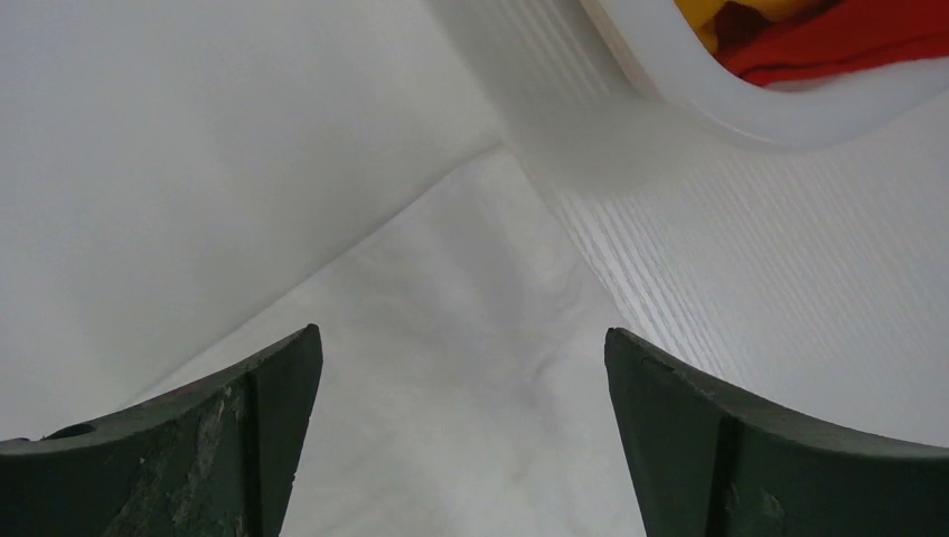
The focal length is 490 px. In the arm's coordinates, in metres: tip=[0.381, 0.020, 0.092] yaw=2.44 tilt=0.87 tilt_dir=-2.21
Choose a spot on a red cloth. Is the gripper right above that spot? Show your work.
Red cloth: at (867, 34)
Spot straight below the gripper: (477, 316)
Error right in the image ≈ 0.106 m
Error up in the image ≈ 0.082 m
Image right, in the arm's axes = (cos(yaw), sin(yaw)) = (cos(2.44), sin(2.44)) = (-0.764, 0.645)
Image up, in the arm's axes = (-sin(yaw), cos(yaw)) = (-0.645, -0.764)
Move = error right * image right + error up * image up = 0.106 * (-0.764, 0.645) + 0.082 * (-0.645, -0.764) = (-0.134, 0.006) m
New position = tip + move = (0.381, 0.020) + (-0.134, 0.006) = (0.247, 0.026) m
Length of the move = sqrt((-0.134)^2 + 0.006^2) = 0.134 m
Lined up (within 0.02 m)? 0.134 >= 0.02, so no
